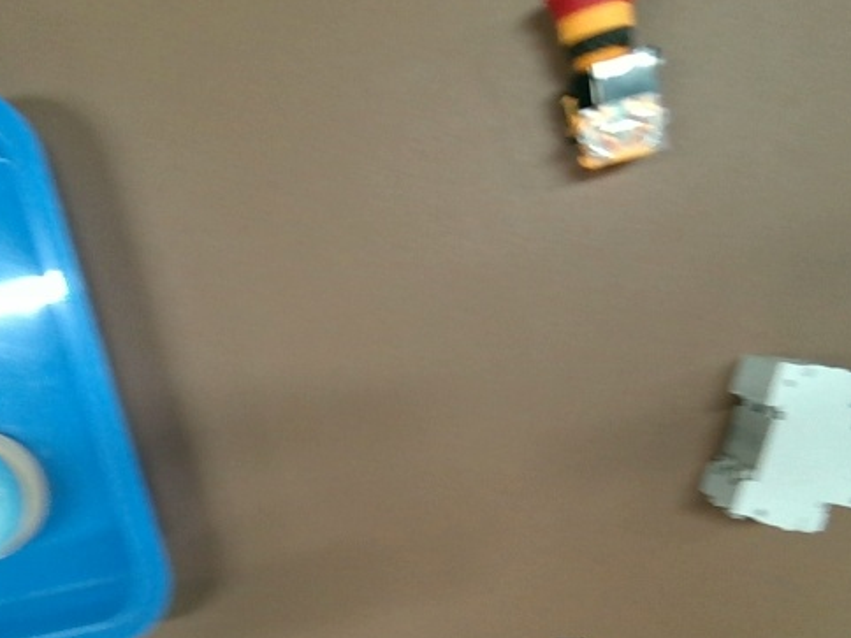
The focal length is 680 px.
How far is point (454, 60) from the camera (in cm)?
31.1
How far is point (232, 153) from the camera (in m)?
0.319
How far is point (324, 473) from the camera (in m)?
0.349
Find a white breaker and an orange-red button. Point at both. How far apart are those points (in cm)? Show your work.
White breaker: pixel (802, 442), depth: about 30.9 cm
Orange-red button: pixel (607, 87), depth: about 28.6 cm
Difference across the image: about 18.0 cm
Depth difference = 30.9 - 28.6 = 2.3 cm
Total distance = sqrt(difference across the image^2 + depth difference^2) = sqrt(18.0^2 + 2.3^2) = 18.1 cm
